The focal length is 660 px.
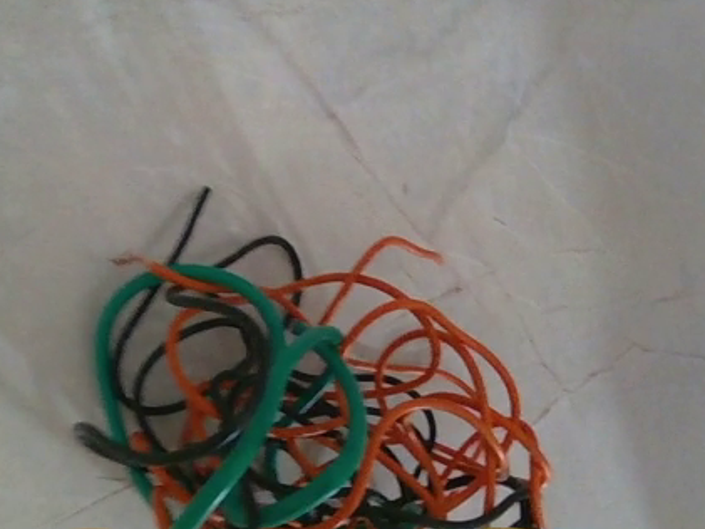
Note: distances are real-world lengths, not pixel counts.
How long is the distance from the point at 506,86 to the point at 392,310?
73mm

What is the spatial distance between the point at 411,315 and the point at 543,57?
83mm

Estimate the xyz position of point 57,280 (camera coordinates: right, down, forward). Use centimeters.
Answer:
(-5.6, 0.3, 12.0)

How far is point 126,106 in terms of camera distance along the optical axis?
0.416ft

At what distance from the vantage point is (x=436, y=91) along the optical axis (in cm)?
17.1

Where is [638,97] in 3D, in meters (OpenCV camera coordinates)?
(0.089, -0.051, 0.218)

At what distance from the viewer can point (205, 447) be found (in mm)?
112

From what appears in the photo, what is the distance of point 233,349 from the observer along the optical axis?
0.141 metres

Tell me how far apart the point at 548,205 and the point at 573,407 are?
0.211ft

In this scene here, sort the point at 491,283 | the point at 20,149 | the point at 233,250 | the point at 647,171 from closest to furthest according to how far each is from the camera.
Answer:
the point at 20,149
the point at 233,250
the point at 491,283
the point at 647,171

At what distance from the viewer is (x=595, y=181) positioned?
0.683ft

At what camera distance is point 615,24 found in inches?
8.23

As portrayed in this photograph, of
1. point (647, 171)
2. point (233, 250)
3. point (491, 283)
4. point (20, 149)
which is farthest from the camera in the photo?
point (647, 171)

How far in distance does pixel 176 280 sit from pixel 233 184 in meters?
0.026

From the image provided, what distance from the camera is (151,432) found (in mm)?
129

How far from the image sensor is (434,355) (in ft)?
0.548

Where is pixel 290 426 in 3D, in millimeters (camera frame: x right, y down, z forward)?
(-13, 34, 135)

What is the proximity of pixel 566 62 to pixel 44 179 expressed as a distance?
0.148m

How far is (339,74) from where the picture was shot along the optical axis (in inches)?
6.07

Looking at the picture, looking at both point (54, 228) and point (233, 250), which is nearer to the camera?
point (54, 228)

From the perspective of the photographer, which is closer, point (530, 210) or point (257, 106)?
point (257, 106)
